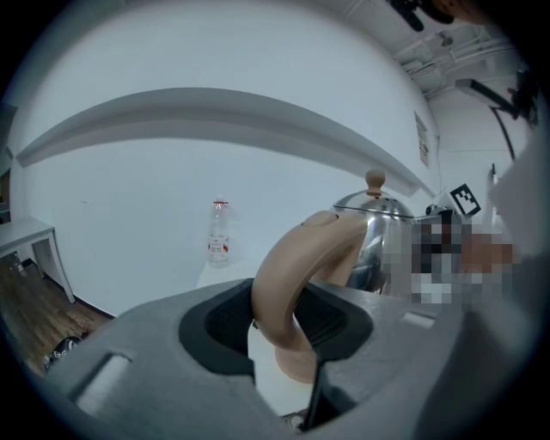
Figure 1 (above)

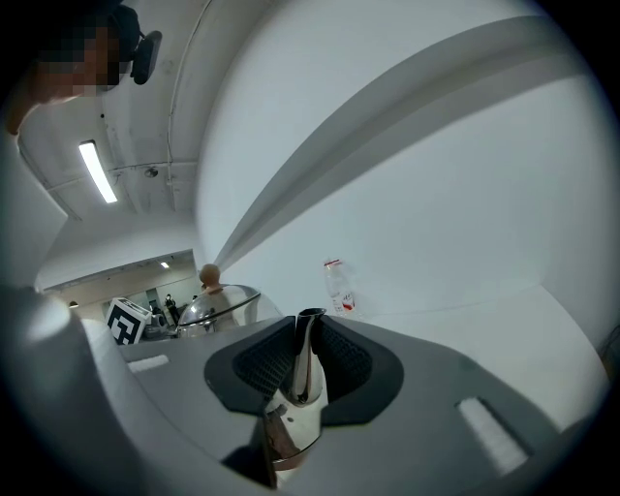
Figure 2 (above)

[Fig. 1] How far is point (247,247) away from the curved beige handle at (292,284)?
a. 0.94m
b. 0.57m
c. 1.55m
b.
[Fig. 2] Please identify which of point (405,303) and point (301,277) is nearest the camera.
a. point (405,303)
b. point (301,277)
a.
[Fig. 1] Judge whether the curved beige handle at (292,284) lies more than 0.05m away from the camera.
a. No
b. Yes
b.
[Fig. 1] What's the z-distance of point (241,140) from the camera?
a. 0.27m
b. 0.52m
b.
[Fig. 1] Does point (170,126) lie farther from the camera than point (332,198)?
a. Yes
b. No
b.
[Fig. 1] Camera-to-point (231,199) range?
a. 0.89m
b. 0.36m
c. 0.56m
c.
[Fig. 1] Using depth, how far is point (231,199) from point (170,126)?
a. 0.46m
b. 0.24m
a.
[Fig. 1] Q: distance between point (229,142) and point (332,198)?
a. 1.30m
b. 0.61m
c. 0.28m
b.
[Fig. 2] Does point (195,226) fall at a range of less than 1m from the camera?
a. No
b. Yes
a.
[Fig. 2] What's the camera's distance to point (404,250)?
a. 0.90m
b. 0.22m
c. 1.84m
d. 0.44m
d.
